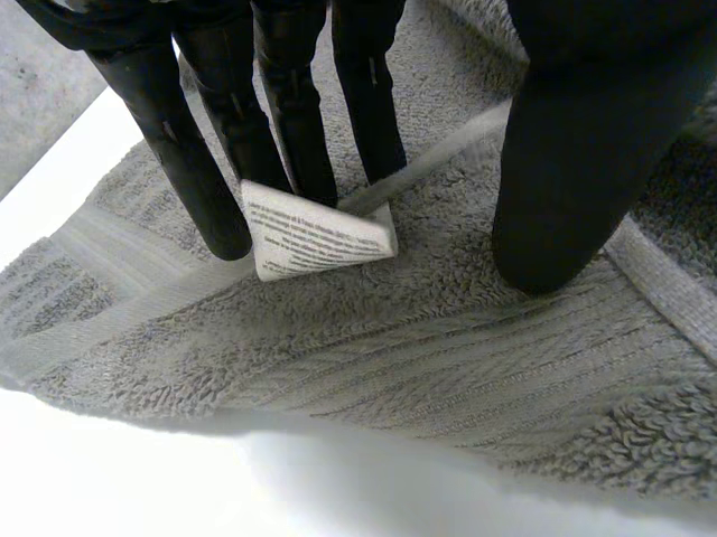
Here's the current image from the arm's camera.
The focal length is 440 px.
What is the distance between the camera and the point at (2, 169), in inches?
21.1 inches
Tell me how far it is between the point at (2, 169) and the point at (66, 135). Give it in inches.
3.3 inches
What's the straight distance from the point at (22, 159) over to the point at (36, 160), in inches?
0.6 inches
